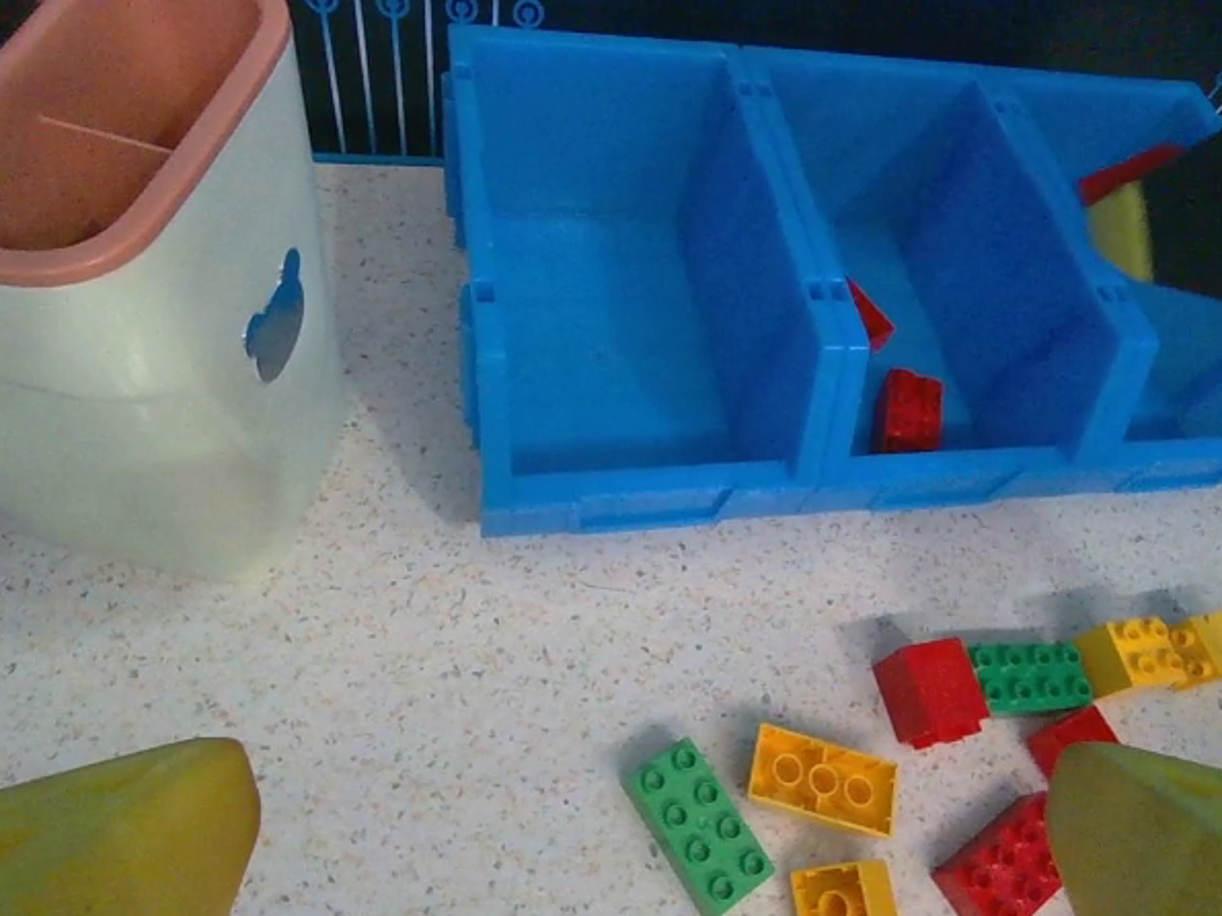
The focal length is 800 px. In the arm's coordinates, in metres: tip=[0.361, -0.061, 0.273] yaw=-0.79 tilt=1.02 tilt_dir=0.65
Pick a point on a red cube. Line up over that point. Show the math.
Red cube: pixel (931, 689)
Spot straight below the gripper: (509, 906)
Gap right in the image ≈ 0.178 m
Gap up in the image ≈ 0.090 m
Image right, in the arm's axes = (cos(yaw), sin(yaw)) = (cos(-0.79), sin(-0.79)) = (0.704, -0.710)
Image up, in the arm's axes = (-sin(yaw), cos(yaw)) = (0.710, 0.704)
Move = gap right * image right + gap up * image up = 0.178 * (0.704, -0.710) + 0.090 * (0.710, 0.704) = (0.189, -0.063) m
Target = tip + move = (0.361, -0.061) + (0.189, -0.063) = (0.550, -0.124) m
Distance to move = sqrt(0.189^2 + (-0.063)^2) = 0.199 m
Lined up before the move (within 0.02 m)? 0.199 >= 0.02, so no
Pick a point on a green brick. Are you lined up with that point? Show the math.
Green brick: pixel (721, 863)
Spot straight below the gripper: (509, 906)
Gap right in the image ≈ 0.082 m
Gap up in the image ≈ 0.016 m
Image right, in the arm's axes = (cos(yaw), sin(yaw)) = (cos(-0.79), sin(-0.79)) = (0.704, -0.710)
Image up, in the arm's axes = (-sin(yaw), cos(yaw)) = (0.710, 0.704)
Move = gap right * image right + gap up * image up = 0.082 * (0.704, -0.710) + 0.016 * (0.710, 0.704) = (0.069, -0.047) m
Target = tip + move = (0.361, -0.061) + (0.069, -0.047) = (0.430, -0.108) m
Distance to move = sqrt(0.069^2 + (-0.047)^2) = 0.083 m
Lined up (within 0.02 m)? 0.083 >= 0.02, so no
